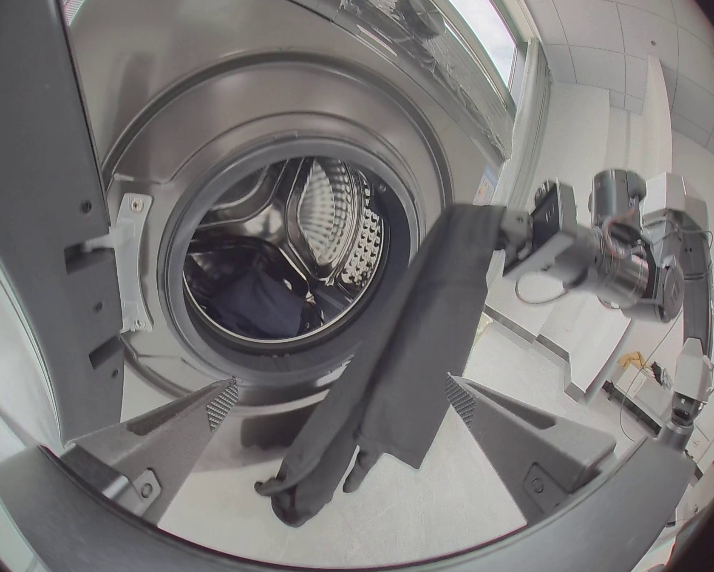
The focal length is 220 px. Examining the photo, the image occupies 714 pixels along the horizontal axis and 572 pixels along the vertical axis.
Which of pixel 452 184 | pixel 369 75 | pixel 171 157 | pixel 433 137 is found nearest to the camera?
pixel 171 157

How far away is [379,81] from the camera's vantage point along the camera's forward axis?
0.160m

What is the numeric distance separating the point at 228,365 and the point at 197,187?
8.01 inches

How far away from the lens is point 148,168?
0.107m

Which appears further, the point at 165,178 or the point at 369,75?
the point at 369,75

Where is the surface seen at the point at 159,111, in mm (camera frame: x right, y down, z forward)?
(-137, -121, 89)

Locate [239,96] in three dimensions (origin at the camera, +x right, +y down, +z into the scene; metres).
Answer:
(-0.087, -0.143, 0.117)

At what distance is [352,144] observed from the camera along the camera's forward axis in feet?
0.601

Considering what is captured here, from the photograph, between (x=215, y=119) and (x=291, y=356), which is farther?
(x=291, y=356)

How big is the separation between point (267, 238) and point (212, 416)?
0.441 meters

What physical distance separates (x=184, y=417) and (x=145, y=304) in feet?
0.548

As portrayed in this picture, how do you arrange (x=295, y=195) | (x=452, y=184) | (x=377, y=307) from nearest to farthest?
(x=452, y=184) < (x=377, y=307) < (x=295, y=195)

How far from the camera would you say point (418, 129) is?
0.702ft

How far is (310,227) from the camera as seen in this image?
516 mm

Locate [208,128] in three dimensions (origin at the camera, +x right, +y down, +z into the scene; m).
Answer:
(-0.110, -0.117, 0.119)

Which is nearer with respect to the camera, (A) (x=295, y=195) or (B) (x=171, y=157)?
(B) (x=171, y=157)

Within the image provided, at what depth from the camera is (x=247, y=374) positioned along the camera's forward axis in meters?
0.256

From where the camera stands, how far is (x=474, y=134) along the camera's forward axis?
10.03 inches

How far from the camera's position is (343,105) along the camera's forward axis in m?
0.165

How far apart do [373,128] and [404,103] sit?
0.047 metres

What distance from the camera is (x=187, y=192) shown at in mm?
130

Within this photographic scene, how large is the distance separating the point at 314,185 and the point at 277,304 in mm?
284

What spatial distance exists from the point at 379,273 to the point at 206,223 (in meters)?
0.355
